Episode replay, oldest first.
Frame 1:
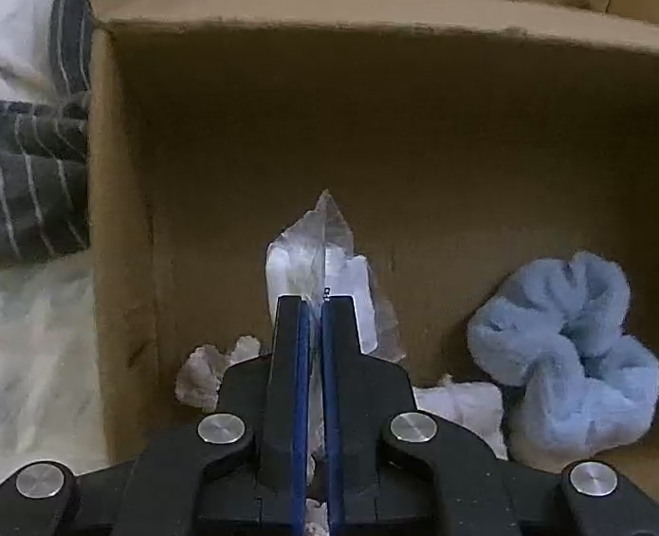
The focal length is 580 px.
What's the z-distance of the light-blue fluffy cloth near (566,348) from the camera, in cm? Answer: Approx. 24.3 cm
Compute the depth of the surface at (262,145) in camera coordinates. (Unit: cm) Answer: Approx. 25.3 cm
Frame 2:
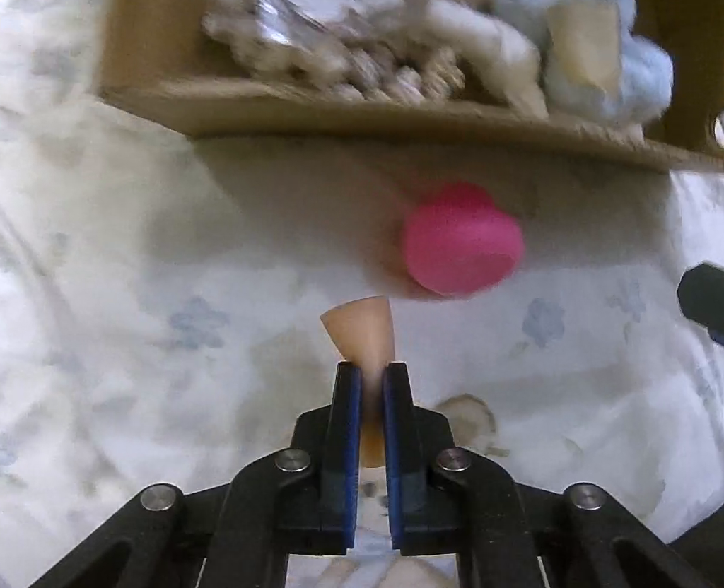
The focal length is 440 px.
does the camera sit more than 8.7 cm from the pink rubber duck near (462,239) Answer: Yes
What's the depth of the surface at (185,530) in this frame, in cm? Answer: Approx. 6.8 cm
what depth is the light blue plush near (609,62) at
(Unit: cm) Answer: Approx. 13.9 cm
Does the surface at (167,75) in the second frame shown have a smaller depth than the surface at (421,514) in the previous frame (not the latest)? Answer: No
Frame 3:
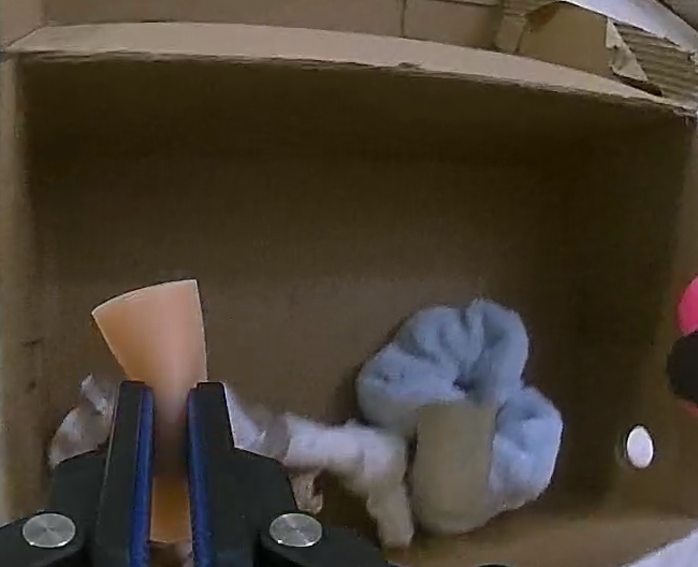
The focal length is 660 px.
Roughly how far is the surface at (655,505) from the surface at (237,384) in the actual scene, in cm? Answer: Approx. 21.5 cm
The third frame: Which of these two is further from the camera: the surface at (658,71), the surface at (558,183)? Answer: The surface at (558,183)
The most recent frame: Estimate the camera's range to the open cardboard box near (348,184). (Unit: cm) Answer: Approx. 30.8 cm
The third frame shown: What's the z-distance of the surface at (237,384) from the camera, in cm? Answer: Approx. 28.1 cm
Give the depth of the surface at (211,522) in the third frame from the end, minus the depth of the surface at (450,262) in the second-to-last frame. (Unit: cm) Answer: -8.3 cm
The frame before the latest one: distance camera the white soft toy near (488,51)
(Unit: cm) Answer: Approx. 15.3 cm
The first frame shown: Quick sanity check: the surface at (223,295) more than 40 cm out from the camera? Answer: No
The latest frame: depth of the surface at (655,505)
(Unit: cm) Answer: Approx. 29.3 cm
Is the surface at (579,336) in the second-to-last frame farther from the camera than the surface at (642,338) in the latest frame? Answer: No
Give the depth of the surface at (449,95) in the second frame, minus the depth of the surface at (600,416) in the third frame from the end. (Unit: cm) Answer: -5.8 cm
